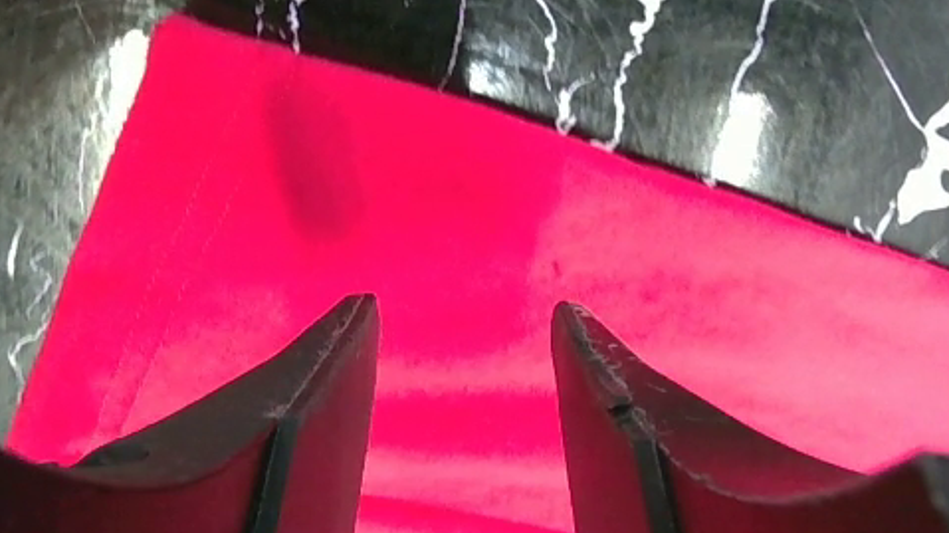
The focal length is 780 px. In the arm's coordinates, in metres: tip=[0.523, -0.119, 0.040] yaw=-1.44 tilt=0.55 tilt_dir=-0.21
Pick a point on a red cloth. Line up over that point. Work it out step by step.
Red cloth: at (280, 181)
Spot straight below the gripper: (443, 266)
Offset right in the image ≈ -0.033 m
Offset up in the image ≈ 0.022 m
Image right, in the arm's axes = (cos(yaw), sin(yaw)) = (cos(-1.44), sin(-1.44)) = (0.130, -0.991)
Image up, in the arm's axes = (-sin(yaw), cos(yaw)) = (0.991, 0.130)
Move = offset right × image right + offset up × image up = -0.033 × (0.130, -0.991) + 0.022 × (0.991, 0.130) = (0.018, 0.036) m
Target = tip + move = (0.523, -0.119) + (0.018, 0.036) = (0.541, -0.083) m
Distance to move = √(0.018² + 0.036²) = 0.040 m
Lined up to begin with (within 0.02 m)? 0.040 ≥ 0.02, so no
